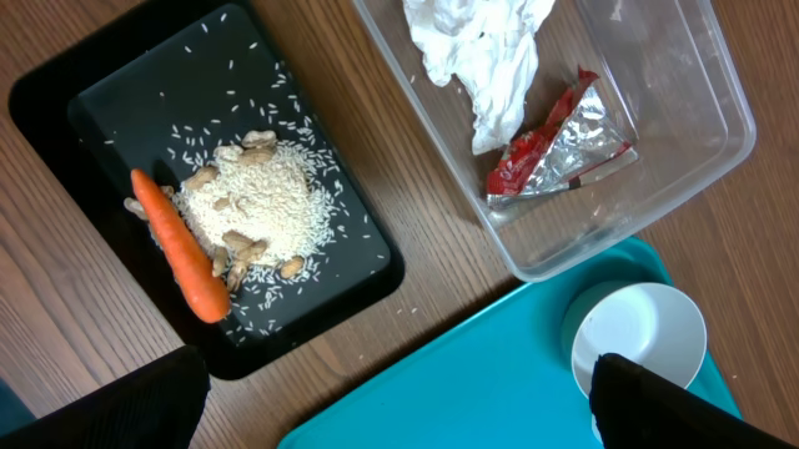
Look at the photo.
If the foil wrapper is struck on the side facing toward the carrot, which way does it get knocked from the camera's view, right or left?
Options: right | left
right

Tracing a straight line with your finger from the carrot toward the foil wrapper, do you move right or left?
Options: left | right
right

